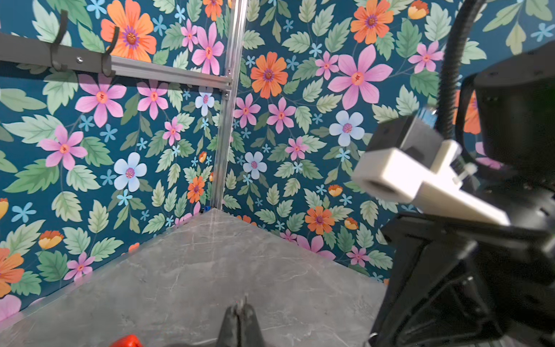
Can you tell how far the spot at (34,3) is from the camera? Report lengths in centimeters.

30.2

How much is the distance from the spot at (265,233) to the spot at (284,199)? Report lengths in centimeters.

12.2

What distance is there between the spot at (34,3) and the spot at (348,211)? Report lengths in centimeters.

77.3

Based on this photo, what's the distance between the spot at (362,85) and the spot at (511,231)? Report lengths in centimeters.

55.8

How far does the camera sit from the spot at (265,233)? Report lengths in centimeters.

75.9

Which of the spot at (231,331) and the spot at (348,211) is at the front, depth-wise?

spot at (231,331)

